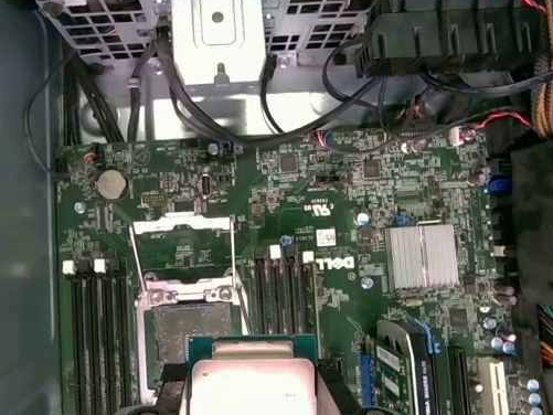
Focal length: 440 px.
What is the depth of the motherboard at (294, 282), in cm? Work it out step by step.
True span: about 29.9 cm
Edge pixels: (60, 269), (511, 294)
Apparent span = sqrt((511 - 60)^2 + (294 - 269)^2) = 452 px
Distance from the camera = focal length * true span / apparent span = 440 * 29.9 / 452 = 29.1 cm
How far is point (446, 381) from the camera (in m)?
0.293
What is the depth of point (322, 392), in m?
0.139
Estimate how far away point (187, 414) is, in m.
0.134
